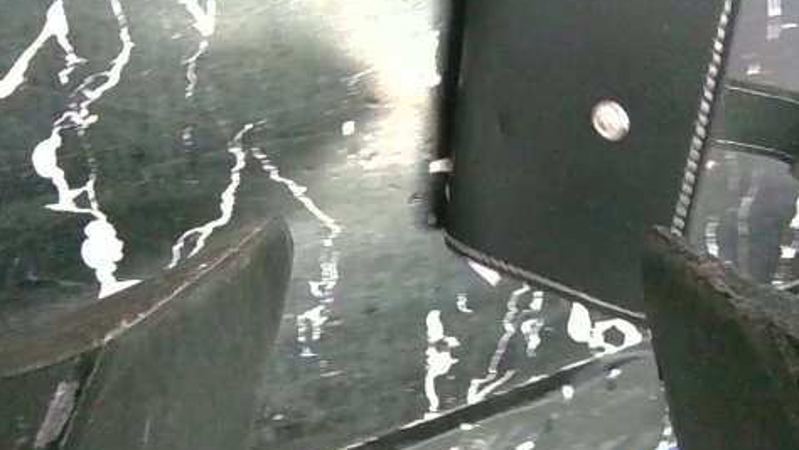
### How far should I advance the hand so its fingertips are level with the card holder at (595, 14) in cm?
around 5.4cm

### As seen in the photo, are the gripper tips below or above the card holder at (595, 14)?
below

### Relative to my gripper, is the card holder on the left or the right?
right

